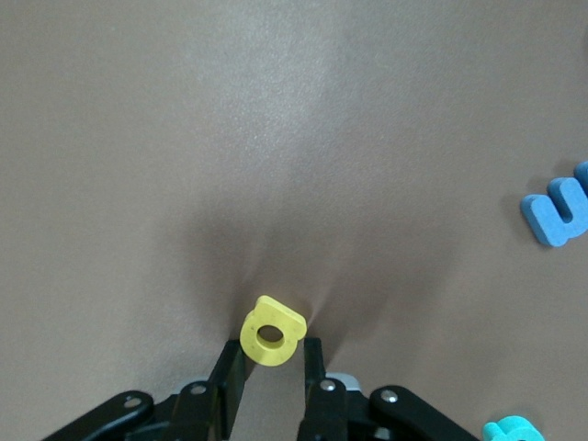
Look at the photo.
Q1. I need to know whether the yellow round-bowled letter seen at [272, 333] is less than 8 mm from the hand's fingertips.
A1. no

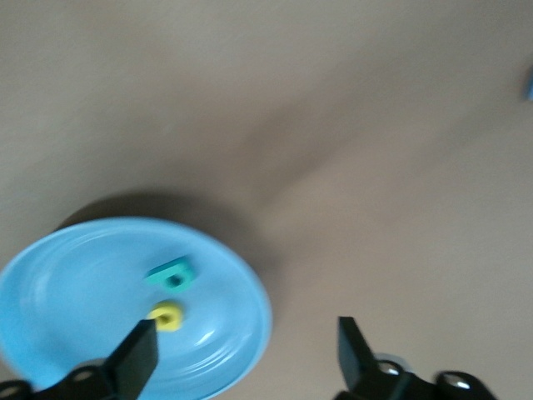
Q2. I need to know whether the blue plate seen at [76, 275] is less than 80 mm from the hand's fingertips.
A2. no

